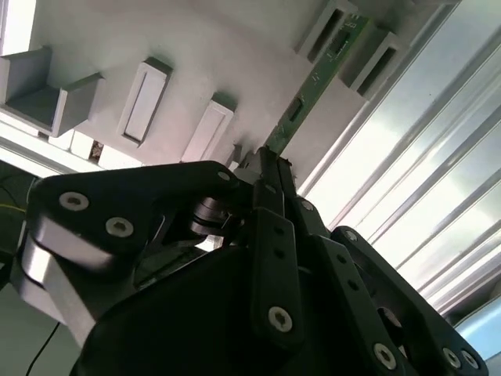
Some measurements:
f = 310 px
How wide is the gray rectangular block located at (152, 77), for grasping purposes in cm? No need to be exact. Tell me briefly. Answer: Something like 2 cm.
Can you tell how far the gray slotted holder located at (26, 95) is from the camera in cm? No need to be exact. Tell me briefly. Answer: I'd say 19 cm.
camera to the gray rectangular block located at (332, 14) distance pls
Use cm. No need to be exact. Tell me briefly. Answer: The depth is 16 cm.
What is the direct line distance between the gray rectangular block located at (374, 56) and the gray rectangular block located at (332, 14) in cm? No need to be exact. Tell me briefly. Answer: About 3 cm.
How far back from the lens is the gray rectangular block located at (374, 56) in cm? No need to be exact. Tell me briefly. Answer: Somewhere near 17 cm.
